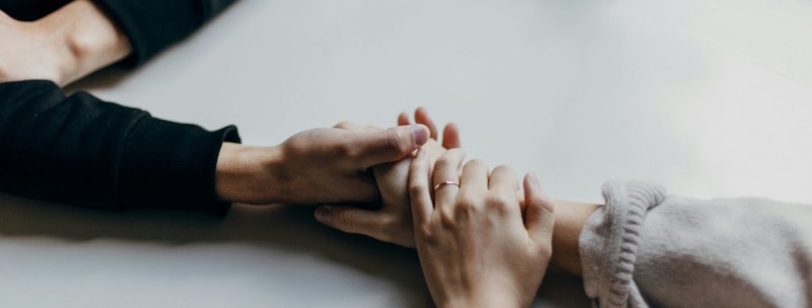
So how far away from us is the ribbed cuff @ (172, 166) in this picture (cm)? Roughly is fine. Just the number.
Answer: 59
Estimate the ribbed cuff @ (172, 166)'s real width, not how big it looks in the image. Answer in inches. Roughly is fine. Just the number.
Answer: 3
